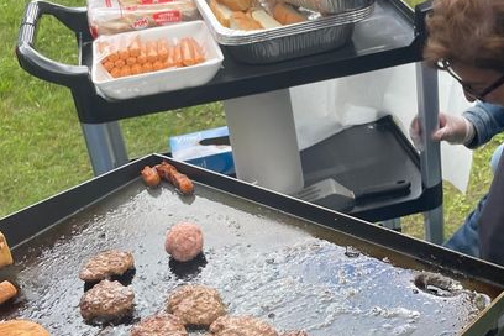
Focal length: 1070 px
(1) Report the depth value at the white plastic tray at pixel x=155, y=77. [centimeters]
Solution: 173 cm
